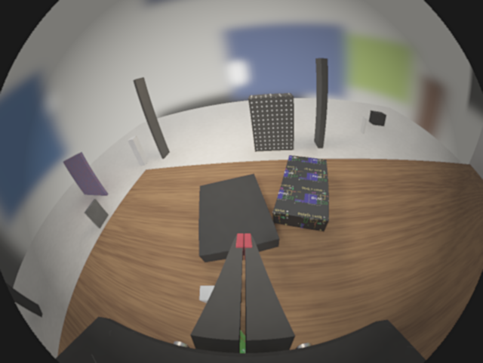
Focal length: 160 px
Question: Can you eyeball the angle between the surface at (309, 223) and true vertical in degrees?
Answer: 0°

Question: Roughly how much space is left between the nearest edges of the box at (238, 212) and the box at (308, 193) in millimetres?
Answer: 4 mm

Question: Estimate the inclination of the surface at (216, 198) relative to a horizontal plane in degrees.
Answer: 0°

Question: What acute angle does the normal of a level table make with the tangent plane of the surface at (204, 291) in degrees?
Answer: 90°

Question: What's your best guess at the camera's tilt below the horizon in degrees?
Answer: 39°

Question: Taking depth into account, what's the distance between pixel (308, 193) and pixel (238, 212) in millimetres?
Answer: 136 mm

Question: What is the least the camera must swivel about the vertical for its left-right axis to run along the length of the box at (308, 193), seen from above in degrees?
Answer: 68°

